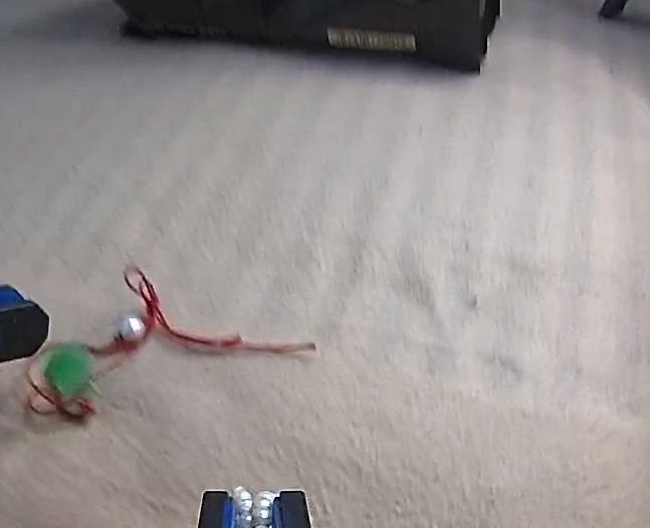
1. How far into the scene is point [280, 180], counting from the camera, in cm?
26.4 cm
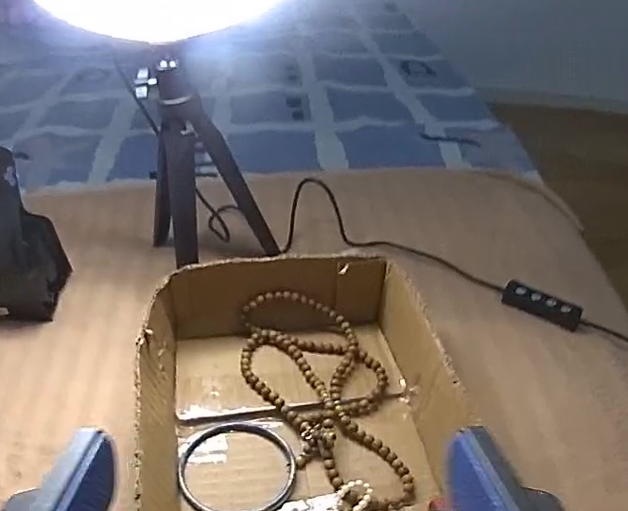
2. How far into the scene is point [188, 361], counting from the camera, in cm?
39.9 cm
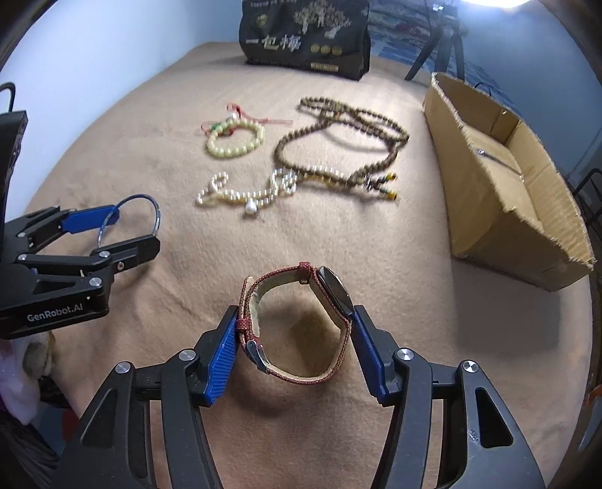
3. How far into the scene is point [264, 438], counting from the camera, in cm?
9.8 cm
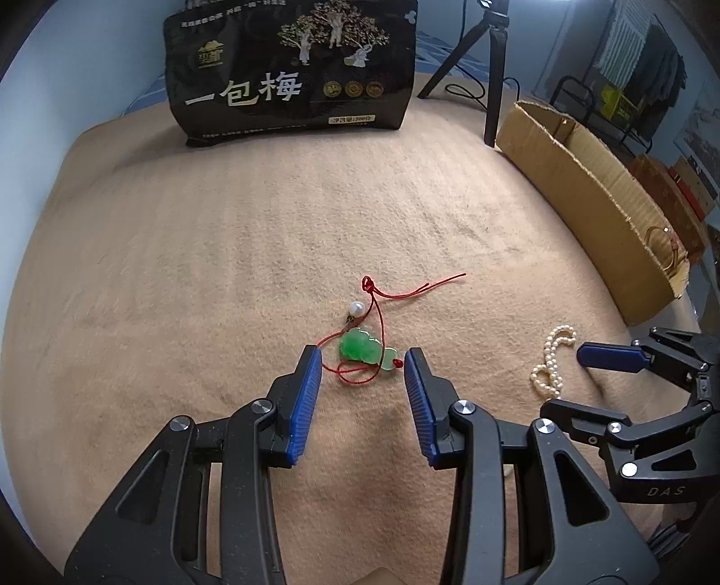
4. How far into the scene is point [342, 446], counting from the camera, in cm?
11.6 cm
